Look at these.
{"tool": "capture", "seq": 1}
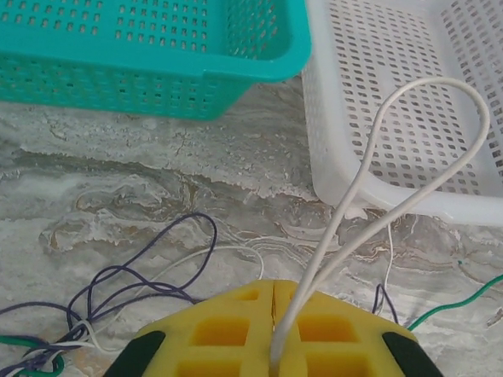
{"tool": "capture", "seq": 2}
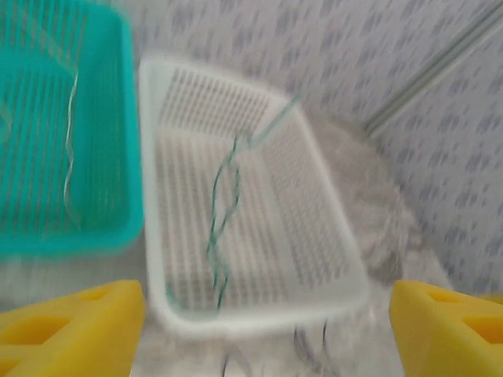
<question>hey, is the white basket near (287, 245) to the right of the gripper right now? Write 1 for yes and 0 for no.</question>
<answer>1</answer>
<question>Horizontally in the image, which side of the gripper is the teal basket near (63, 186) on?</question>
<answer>left</answer>
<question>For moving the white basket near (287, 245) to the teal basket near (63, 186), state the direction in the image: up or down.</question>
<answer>up</answer>
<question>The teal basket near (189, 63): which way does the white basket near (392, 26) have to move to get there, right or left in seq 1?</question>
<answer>left</answer>
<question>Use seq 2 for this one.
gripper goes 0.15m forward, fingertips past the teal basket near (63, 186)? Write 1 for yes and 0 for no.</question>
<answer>0</answer>
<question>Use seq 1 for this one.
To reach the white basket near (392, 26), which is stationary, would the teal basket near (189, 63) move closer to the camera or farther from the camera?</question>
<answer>farther</answer>
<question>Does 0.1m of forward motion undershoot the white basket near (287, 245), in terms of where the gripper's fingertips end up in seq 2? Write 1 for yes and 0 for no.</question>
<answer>1</answer>
